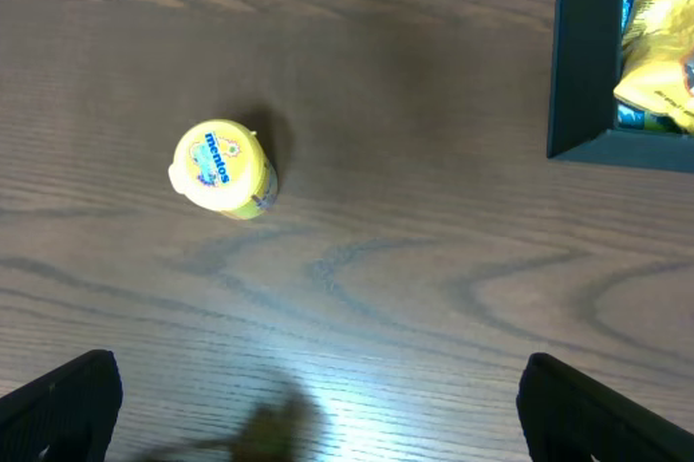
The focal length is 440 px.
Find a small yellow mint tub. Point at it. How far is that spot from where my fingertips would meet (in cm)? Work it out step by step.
Where the fingertips would meet: pixel (311, 375), depth ≈ 9.5 cm
Small yellow mint tub: pixel (221, 169), depth ≈ 26.2 cm
Forward = object depth - fingertip depth = 26.2 - 9.5 = 16.7 cm
Right of the fingertips ≈ -5.5 cm
Down from the fingertips ≈ -6.5 cm
Total distance = √(forward² + right² + down²) = √(16.7² + (-5.5)² + (-6.5)²) = 18.7 cm
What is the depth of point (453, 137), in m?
0.35
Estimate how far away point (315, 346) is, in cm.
34.0
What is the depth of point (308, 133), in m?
0.36
